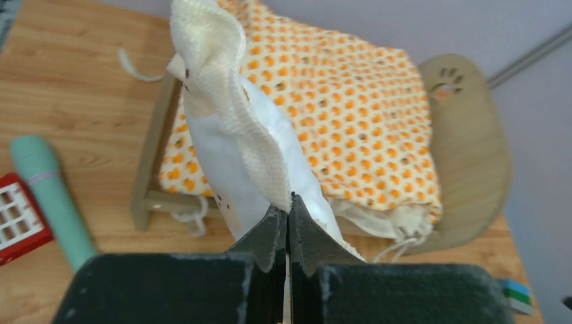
By my estimate, the point at (228, 40) is 126 mm from the camera.
The Euclidean distance from the point at (451, 61) to the point at (78, 33) measures 691 mm.
Between the point at (35, 298) and the point at (485, 40), the one more in the foreground is the point at (35, 298).
For the point at (154, 197) versus the point at (413, 61), closer to the camera is the point at (154, 197).
Straight-line distance, the point at (154, 197) to the point at (228, 40): 273 mm.
